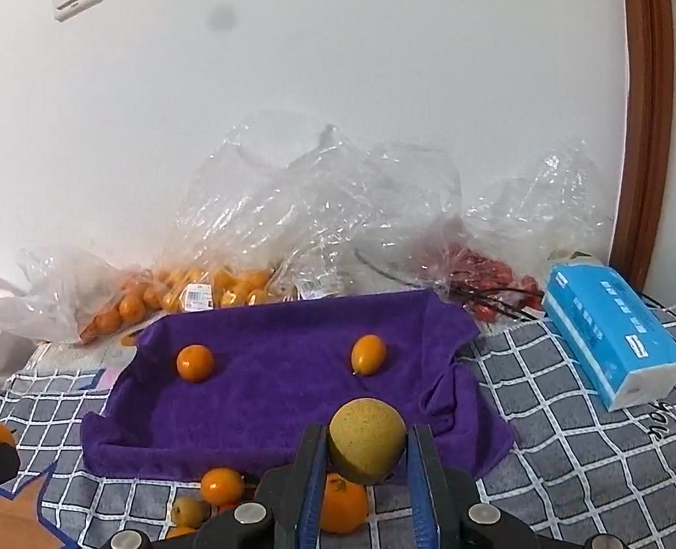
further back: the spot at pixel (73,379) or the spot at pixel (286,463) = spot at pixel (73,379)
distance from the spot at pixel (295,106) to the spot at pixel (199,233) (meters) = 0.207
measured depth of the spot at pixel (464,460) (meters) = 0.267
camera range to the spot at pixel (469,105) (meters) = 0.499
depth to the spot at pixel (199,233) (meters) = 0.514
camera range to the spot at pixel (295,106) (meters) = 0.508
